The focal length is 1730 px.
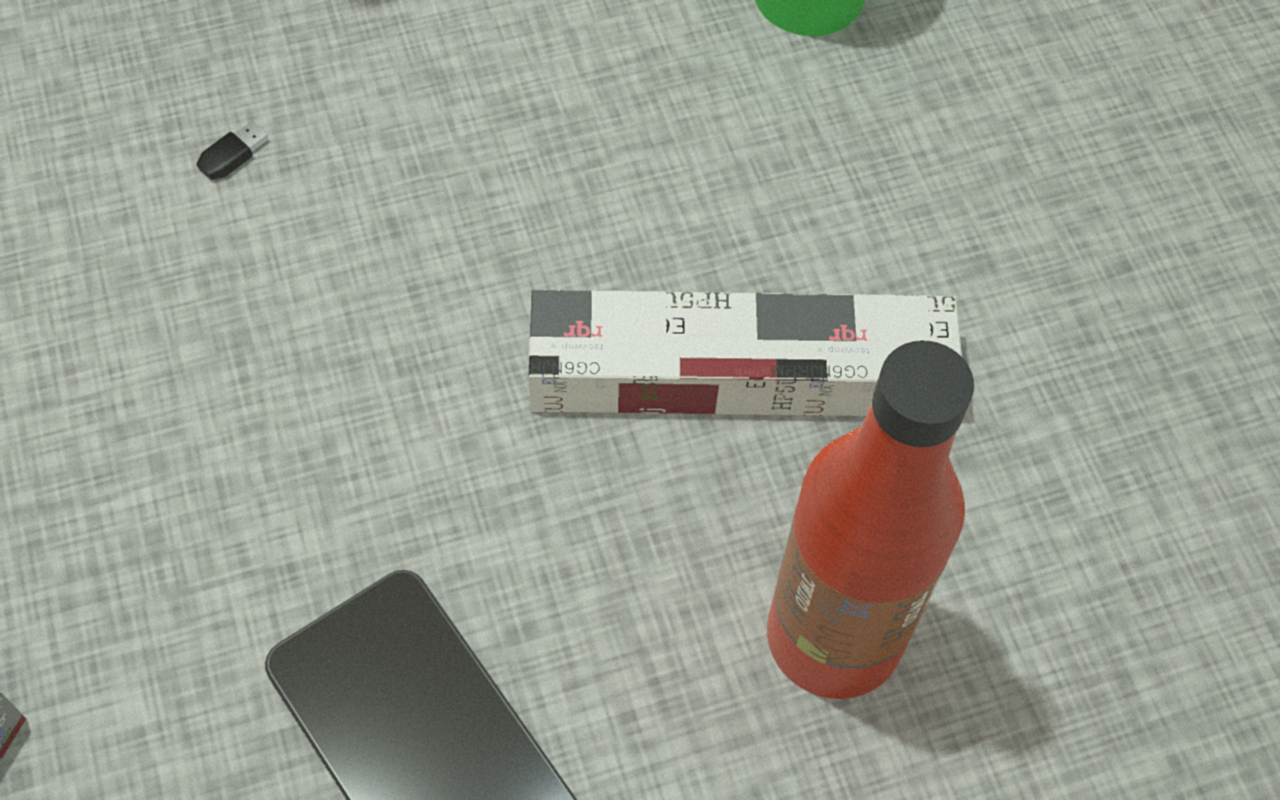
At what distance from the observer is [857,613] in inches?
25.50

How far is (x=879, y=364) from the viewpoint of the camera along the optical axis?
77.3 centimetres

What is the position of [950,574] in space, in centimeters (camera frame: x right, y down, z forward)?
(13.7, 7.7, 76.6)

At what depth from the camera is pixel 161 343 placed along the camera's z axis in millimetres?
809

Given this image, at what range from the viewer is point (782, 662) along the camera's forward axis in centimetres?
73.5

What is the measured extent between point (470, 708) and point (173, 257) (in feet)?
0.894

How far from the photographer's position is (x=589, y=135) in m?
0.871

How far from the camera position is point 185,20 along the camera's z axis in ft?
2.947

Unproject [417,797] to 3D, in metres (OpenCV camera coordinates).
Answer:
(-0.091, 0.162, 0.705)

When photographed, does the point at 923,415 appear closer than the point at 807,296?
Yes

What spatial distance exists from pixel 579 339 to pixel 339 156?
17.7 cm

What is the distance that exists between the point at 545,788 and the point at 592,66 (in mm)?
378

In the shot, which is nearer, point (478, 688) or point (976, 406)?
point (478, 688)

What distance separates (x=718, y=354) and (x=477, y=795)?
0.219 meters

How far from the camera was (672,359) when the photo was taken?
772mm

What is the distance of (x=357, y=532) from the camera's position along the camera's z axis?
768 millimetres

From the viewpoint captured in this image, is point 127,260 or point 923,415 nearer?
point 923,415

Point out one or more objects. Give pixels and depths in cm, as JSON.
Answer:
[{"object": "bottle", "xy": [873, 529], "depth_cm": 60.0}]
